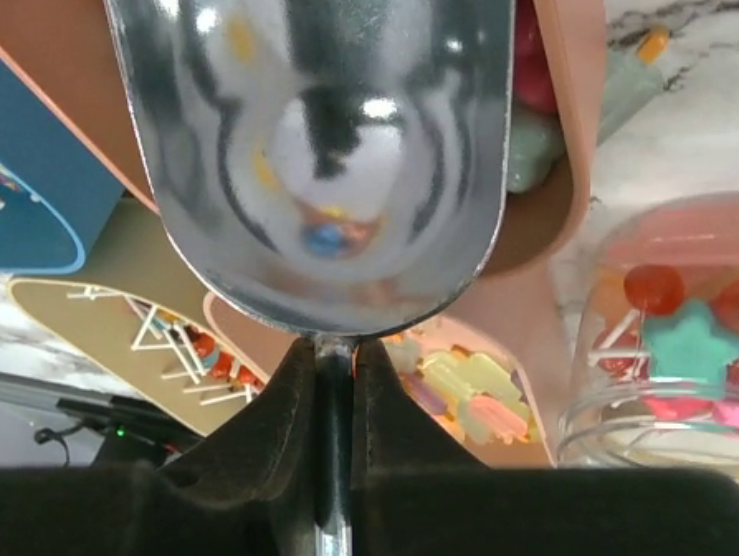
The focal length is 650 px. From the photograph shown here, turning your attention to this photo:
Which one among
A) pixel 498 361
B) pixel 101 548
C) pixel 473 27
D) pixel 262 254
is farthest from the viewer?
pixel 498 361

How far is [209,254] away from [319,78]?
0.034 metres

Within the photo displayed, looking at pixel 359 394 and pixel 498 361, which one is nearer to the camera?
pixel 359 394

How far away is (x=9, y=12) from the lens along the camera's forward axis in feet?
0.413

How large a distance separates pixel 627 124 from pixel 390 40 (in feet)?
0.268

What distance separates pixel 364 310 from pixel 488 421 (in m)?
0.191

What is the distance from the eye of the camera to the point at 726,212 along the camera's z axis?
0.155 m

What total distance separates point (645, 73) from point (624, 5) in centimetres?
1.7

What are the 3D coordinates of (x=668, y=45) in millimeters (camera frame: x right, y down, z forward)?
(59, -46, 126)

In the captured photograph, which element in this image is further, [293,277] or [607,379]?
[607,379]

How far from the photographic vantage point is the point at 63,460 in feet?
2.929

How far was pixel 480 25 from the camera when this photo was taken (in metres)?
0.084

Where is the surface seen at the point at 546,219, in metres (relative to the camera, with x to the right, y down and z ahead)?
(0.033, -0.011, 0.121)

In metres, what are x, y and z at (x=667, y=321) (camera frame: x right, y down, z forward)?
(0.072, 0.011, 0.157)

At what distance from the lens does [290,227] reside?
103 millimetres

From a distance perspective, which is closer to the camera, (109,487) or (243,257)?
(109,487)

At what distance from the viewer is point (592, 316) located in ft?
0.601

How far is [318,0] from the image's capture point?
0.085 metres

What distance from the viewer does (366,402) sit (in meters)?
0.104

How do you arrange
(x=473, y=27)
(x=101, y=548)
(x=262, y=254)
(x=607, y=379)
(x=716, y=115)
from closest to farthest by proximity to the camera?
(x=101, y=548) < (x=473, y=27) < (x=262, y=254) < (x=716, y=115) < (x=607, y=379)

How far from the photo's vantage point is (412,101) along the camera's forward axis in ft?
0.298

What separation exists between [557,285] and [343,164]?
133 millimetres

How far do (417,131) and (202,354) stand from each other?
256 millimetres
